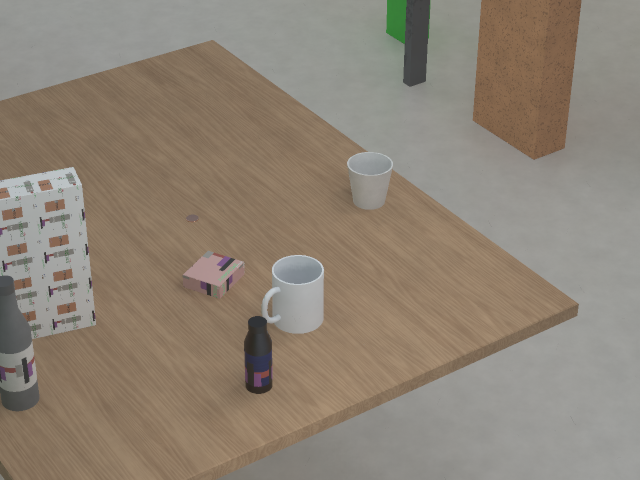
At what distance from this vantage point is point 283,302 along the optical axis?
7.989ft

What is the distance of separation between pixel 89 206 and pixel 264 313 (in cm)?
53.9

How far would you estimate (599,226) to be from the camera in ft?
13.140

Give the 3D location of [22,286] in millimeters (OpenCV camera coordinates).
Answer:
(-487, 76, 2383)

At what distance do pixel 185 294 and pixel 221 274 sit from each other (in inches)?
2.84

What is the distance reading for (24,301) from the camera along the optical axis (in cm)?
240.0

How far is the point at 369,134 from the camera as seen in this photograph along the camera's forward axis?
4420 mm

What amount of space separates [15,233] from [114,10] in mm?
2935

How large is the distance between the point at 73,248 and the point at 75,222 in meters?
0.050

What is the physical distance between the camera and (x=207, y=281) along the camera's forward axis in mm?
2540

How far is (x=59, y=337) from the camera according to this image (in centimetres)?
245.1

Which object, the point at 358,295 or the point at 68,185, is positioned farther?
the point at 358,295

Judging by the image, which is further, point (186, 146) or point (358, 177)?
point (186, 146)

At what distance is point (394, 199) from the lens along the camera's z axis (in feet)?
9.239

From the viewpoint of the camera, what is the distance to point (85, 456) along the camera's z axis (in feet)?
7.245

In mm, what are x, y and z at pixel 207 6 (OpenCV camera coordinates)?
(-400, -830, 5169)

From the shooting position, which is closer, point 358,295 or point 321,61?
point 358,295

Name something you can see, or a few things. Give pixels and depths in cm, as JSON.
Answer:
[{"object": "bottle", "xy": [258, 356], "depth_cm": 228.9}]
